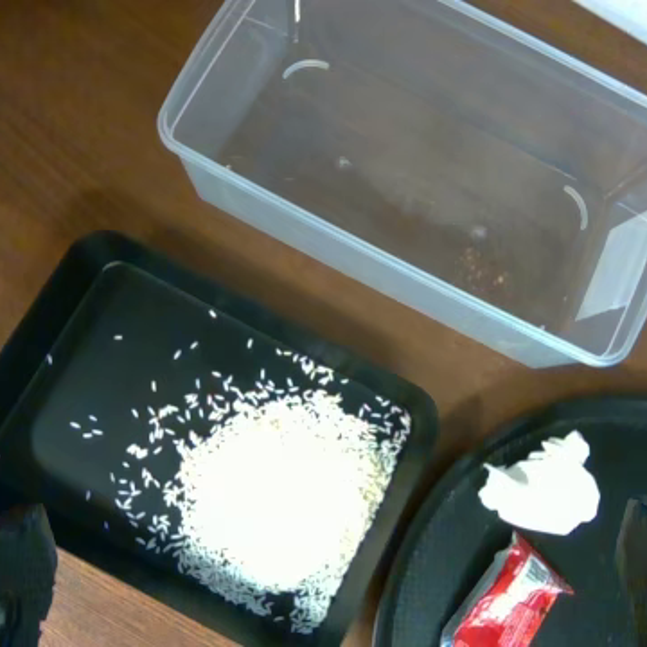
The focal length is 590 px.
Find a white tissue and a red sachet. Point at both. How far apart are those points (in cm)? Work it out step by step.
White tissue: pixel (541, 493), depth ~ 38.0 cm
Red sachet: pixel (502, 613), depth ~ 38.3 cm
Gap across the image ~ 8.4 cm
Depth gap = 38.3 - 38.0 = 0.3 cm
Distance = sqrt(gap across the image**2 + depth gap**2) = sqrt(8.4**2 + 0.3**2) = 8.4 cm
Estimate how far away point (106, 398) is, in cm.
40.1
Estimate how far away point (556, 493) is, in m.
0.379
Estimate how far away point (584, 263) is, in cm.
45.7
